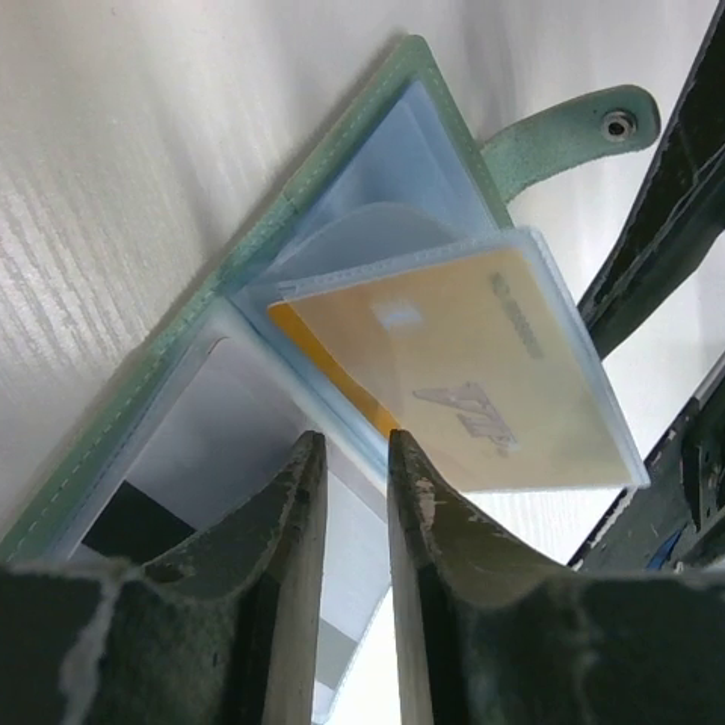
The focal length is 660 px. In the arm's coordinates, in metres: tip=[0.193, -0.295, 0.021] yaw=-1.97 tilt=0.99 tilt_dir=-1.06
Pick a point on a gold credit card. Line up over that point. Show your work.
Gold credit card: pixel (435, 340)
Where the gripper would land: (310, 433)
Offset right in the image ≈ 0.000 m
Offset up in the image ≈ 0.026 m
Image right, in the arm's axes = (cos(yaw), sin(yaw)) = (cos(-1.97), sin(-1.97)) = (-0.389, -0.921)
Image up, in the arm's axes = (-sin(yaw), cos(yaw)) = (0.921, -0.389)
Move = offset right × image right + offset up × image up = 0.000 × (-0.389, -0.921) + 0.026 × (0.921, -0.389) = (0.024, -0.010) m
Target = tip + move = (0.193, -0.295) + (0.024, -0.010) = (0.217, -0.305) m
Length of the move = √(0.024² + (-0.010)²) = 0.026 m
Lined up to begin with (within 0.02 m)? 0.026 ≥ 0.02, so no
